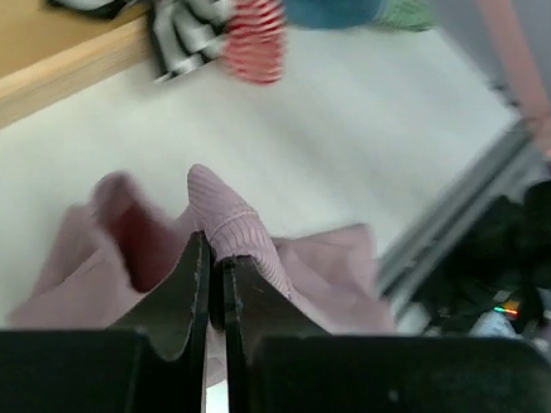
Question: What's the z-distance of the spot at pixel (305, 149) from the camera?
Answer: 21.0 inches or so.

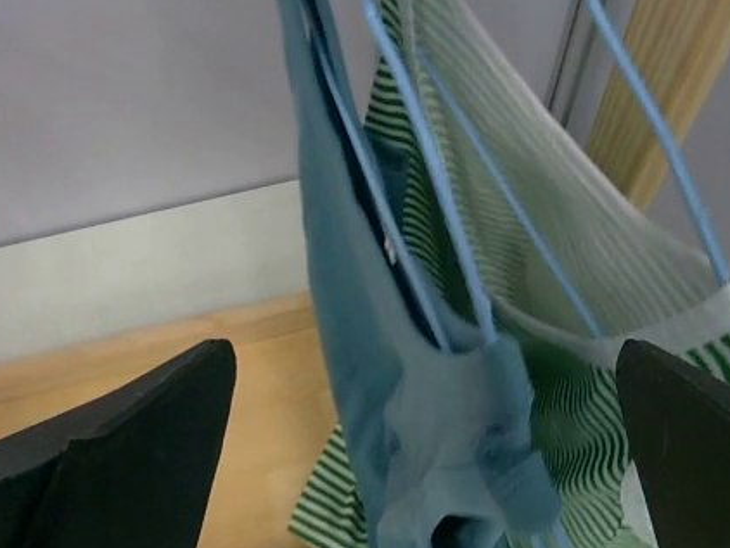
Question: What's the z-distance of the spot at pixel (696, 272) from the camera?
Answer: 8.0 inches or so.

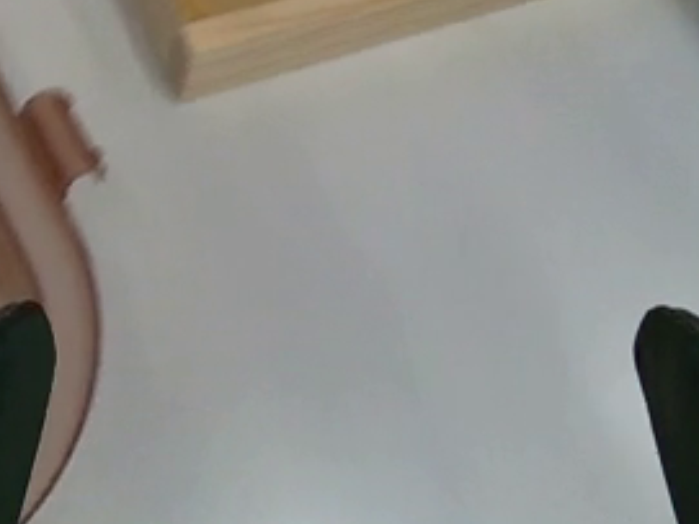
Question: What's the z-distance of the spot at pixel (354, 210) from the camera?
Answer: 20.4 inches or so.

